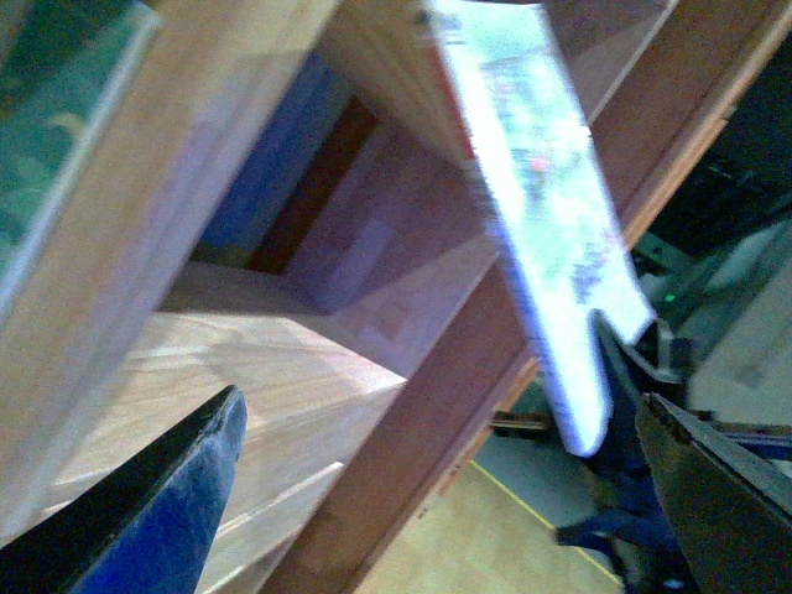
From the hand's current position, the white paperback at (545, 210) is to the right.
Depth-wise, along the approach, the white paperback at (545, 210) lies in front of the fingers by 18 centimeters.
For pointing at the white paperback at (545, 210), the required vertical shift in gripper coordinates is down.
